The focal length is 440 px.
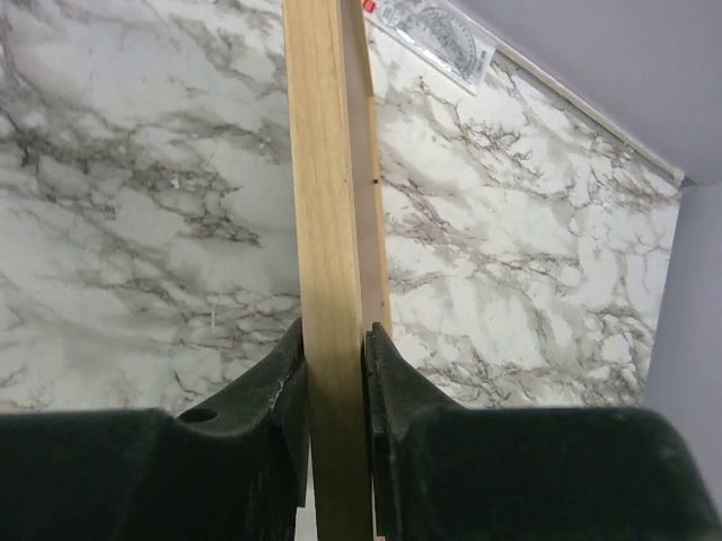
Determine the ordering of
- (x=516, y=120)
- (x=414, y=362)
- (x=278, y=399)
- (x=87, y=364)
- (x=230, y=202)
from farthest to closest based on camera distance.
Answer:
(x=516, y=120)
(x=414, y=362)
(x=230, y=202)
(x=87, y=364)
(x=278, y=399)

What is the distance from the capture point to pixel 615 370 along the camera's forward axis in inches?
23.20

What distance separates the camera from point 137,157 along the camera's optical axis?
375mm

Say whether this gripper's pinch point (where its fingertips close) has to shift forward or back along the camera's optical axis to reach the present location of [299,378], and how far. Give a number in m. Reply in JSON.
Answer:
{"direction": "back", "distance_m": 0.051}

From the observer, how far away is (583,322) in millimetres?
571

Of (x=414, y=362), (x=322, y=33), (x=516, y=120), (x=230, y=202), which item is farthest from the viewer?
(x=516, y=120)

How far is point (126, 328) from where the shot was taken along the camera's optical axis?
36.4cm

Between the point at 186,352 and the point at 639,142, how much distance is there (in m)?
0.660

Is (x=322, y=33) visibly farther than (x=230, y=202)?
No

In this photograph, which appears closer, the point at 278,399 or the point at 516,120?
the point at 278,399

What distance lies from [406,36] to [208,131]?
0.815ft

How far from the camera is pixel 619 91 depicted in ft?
1.877

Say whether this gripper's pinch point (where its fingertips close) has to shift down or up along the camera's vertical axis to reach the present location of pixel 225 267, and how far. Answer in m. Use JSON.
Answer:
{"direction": "up", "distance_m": 0.025}

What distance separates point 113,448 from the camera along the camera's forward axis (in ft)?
0.105

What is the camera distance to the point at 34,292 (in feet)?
1.117

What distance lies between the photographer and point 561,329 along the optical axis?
0.554m

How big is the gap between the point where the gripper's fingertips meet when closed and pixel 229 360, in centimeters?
27.7

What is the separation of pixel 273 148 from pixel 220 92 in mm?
68

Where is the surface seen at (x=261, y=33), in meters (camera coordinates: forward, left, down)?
(0.425, 0.100, -0.234)

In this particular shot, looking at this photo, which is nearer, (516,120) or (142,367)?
(142,367)

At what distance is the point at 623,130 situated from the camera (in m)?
0.622

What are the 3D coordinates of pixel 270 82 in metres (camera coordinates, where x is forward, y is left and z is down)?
(0.426, 0.091, -0.185)

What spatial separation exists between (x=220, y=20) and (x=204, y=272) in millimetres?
237

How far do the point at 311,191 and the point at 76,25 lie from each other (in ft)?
1.249

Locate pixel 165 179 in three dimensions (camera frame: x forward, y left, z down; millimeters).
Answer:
(383, 174, -82)

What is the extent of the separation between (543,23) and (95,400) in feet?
1.976

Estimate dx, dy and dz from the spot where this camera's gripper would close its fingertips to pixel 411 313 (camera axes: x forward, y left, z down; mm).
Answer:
(322, -55, 23)
